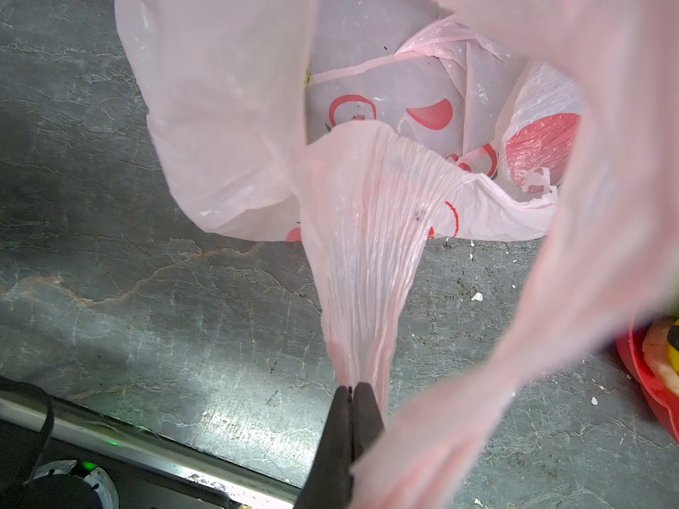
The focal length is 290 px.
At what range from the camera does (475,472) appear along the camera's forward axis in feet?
0.852

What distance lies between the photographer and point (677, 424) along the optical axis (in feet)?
0.865

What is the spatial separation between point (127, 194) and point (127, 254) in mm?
47

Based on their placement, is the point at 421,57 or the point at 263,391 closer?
the point at 263,391

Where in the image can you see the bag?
[361,246]

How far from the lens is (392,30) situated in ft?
1.049

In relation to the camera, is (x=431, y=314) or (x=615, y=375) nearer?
(x=431, y=314)

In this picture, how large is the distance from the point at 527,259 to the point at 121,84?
1.383 ft

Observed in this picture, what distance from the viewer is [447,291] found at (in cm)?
28.2

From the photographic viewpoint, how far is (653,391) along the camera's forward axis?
25.1cm

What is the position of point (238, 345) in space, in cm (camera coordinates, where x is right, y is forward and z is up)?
(-8.0, 24.1, -6.8)

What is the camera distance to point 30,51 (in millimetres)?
249

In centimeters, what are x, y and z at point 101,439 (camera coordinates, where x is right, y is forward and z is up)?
(-16.4, 21.6, -11.9)

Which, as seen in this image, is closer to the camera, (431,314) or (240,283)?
(240,283)

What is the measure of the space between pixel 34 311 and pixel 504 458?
39.6 cm

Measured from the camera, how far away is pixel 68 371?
0.721 feet

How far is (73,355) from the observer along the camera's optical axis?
0.727 ft

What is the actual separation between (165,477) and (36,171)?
23.7 centimetres
